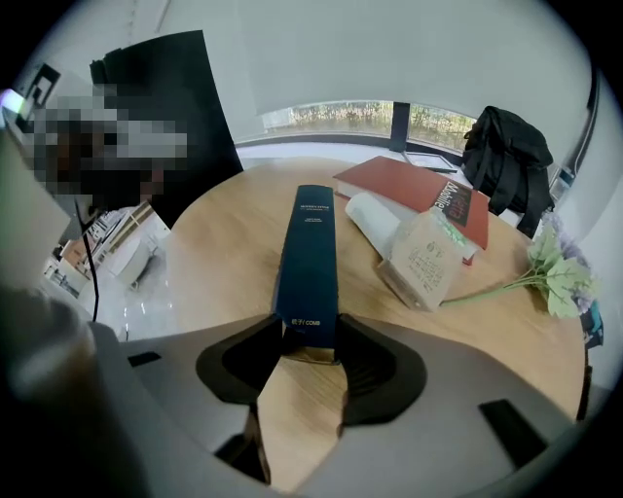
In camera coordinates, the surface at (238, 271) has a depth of 18.0 centimetres.
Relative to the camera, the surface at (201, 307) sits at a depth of 15.1 centimetres.
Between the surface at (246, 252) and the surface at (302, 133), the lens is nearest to the surface at (246, 252).
